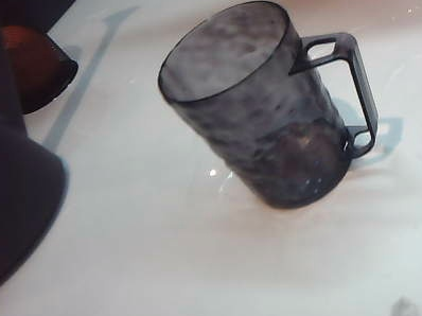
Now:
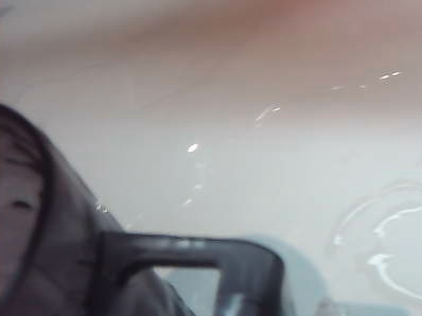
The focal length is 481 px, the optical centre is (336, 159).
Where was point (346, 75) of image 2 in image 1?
[384, 14]
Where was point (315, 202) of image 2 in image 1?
[372, 70]
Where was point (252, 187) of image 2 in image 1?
[336, 70]
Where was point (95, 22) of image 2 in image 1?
[211, 8]
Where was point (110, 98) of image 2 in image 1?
hidden
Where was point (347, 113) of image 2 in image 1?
[386, 31]
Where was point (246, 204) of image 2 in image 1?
[334, 77]
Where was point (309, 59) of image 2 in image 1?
[361, 9]
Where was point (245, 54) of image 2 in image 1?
[321, 12]
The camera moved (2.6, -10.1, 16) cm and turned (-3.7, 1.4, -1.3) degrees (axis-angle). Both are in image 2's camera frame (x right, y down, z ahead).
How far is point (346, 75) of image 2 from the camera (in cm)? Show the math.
Same point in image 1: (384, 14)
Lens distortion: small
With the camera's turn undone = (384, 14) rotated by (3.7, -1.4, 1.3) degrees = (377, -19)
Disparity in y = -19 - 75 = -94 px
Pixels from centre = -19 - 159 = -178 px
Depth = (focal length · move down - pixels from centre · move ahead) / disparity = (481 · (-10.1) - (-178) · 16) / (-94) = (-4858.1 - (-2848)) / (-94) = -2010.1 / (-94) = 21.4 cm
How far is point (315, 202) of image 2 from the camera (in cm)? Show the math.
Same point in image 1: (372, 70)
Lens distortion: small
With the camera's turn undone = (372, 70) rotated by (3.7, -1.4, 1.3) degrees = (363, 38)
Disparity in y = 38 - 202 = -164 px
Pixels from centre = 38 - 159 = -121 px
Depth = (focal length · move down - pixels from centre · move ahead) / disparity = (481 · (-10.1) - (-121) · 16) / (-164) = (-4858.1 - (-1936)) / (-164) = -2922.1 / (-164) = 17.8 cm
